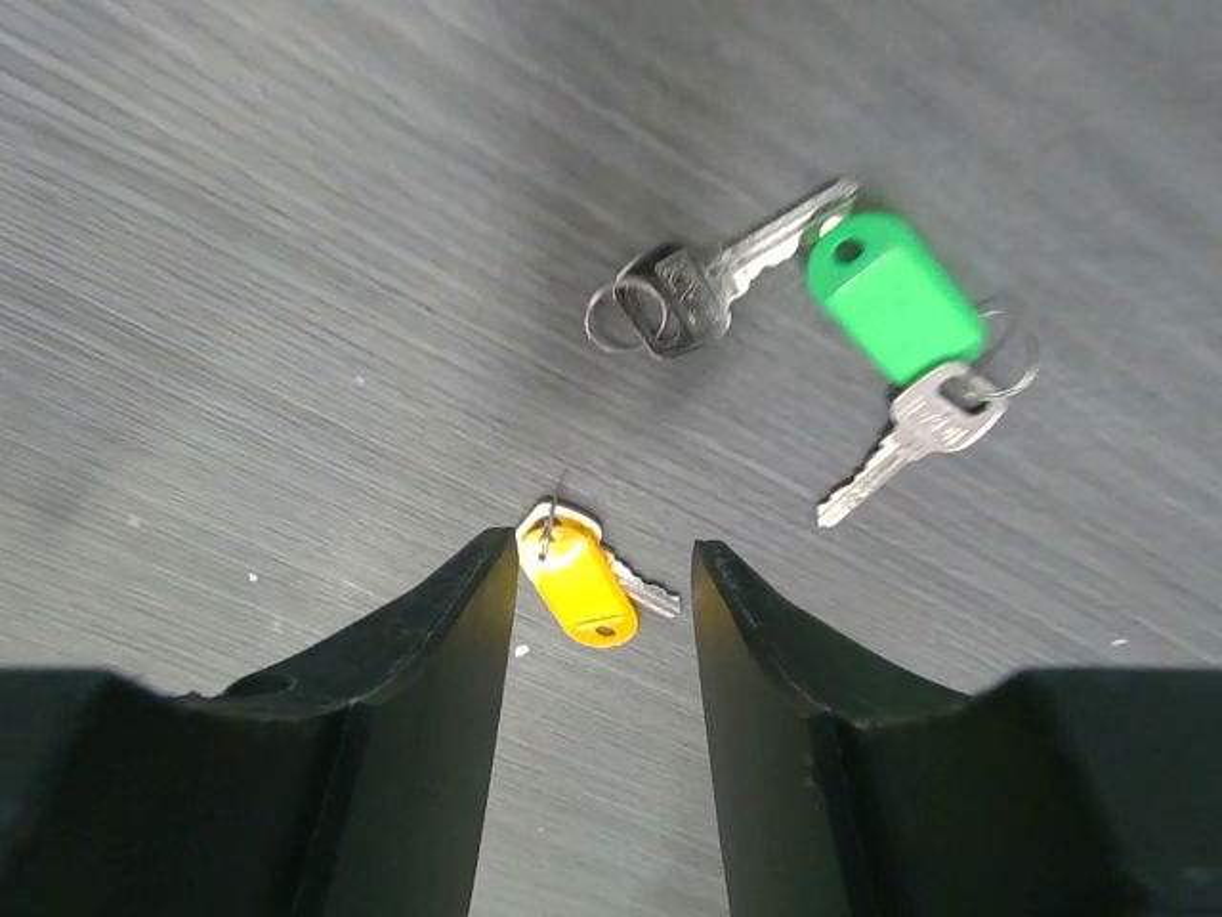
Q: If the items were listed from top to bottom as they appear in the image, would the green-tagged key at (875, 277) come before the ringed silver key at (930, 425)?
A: yes
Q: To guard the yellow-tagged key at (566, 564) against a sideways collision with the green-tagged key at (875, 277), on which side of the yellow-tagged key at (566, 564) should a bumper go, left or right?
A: right
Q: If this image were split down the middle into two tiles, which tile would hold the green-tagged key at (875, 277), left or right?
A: right
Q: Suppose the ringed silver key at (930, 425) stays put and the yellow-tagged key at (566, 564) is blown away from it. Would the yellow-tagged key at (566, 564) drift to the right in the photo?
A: no
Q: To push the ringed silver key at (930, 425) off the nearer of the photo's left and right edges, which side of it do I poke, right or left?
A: left
